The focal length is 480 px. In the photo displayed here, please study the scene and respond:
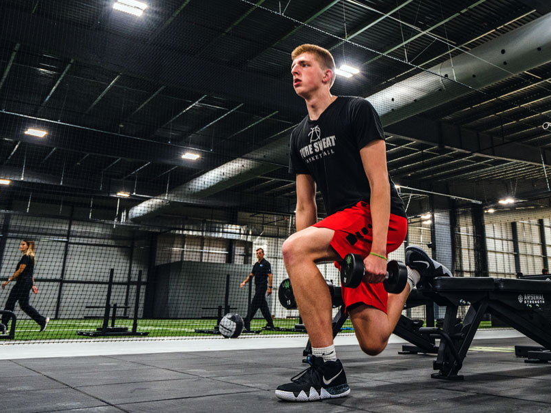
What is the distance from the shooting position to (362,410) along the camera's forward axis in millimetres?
1419

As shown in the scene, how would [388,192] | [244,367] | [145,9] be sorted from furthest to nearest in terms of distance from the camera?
[145,9] > [244,367] > [388,192]

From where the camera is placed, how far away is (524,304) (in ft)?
7.83

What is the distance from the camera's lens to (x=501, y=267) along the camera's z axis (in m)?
17.2

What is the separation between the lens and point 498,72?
19.2 ft

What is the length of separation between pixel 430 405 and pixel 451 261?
9.79 m

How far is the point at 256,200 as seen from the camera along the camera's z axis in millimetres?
14604

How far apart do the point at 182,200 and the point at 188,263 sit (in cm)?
419

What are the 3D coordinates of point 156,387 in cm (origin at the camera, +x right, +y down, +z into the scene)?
(-46, 72, 200)

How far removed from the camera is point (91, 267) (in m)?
16.7

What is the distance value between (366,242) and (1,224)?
52.4ft

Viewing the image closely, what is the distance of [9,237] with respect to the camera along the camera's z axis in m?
15.1

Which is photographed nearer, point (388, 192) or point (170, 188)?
point (388, 192)

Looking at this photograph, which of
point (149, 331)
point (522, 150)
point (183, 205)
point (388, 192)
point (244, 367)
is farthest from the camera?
point (183, 205)

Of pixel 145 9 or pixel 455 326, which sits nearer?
pixel 455 326

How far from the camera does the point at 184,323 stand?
40.5 feet

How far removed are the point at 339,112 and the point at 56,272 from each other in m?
16.2

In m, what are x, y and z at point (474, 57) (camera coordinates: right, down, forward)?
(2.59, -1.96, 5.87)

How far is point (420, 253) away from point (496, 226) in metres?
16.7

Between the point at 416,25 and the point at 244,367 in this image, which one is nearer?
the point at 244,367

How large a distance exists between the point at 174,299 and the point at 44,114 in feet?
26.3

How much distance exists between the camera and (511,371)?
92.7 inches

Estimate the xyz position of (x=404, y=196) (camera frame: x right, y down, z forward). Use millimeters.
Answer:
(3545, -264, 12648)
